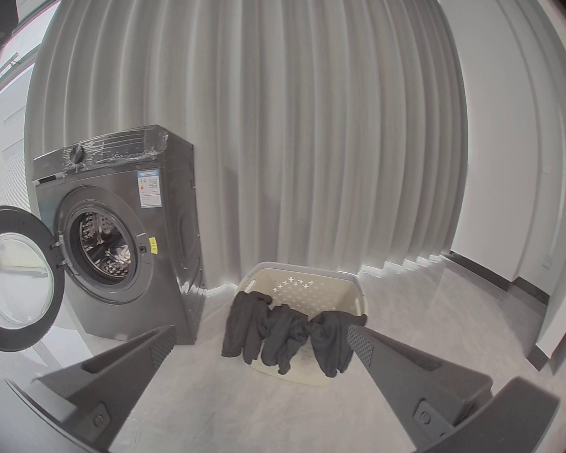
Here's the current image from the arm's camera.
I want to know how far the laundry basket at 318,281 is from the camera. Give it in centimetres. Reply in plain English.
The depth is 68.1 cm.
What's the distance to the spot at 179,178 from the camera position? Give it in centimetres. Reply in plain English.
The depth is 61.7 cm.
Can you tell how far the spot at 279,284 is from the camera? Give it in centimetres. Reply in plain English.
Roughly 72.4 cm from the viewpoint.
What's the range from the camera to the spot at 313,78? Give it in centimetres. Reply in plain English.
The camera is 84.5 cm from the spot at 313,78.
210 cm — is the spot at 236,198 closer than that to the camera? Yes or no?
Yes.
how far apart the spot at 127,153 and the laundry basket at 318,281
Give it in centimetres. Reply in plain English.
It's about 75.8 cm.
